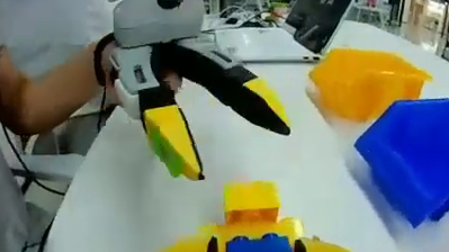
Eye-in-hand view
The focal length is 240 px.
If the laptop were pushed a little toward the left edge of the frame, would it get farther from the centre?
A. no B. yes
A. no
In standard image coordinates, where y grows downward, which of the laptop or the yellow block at pixel (251, 207) has the smaller y value?
A. the laptop B. the yellow block
A. the laptop
If image x increased to the left instead, would the x of the laptop minus the x of the yellow block at pixel (251, 207) be negative or positive?
A. positive B. negative
B. negative
In a coordinate system for this image where y increases upward, would the yellow block at pixel (251, 207) get a higher y value than the laptop?
A. no B. yes
A. no
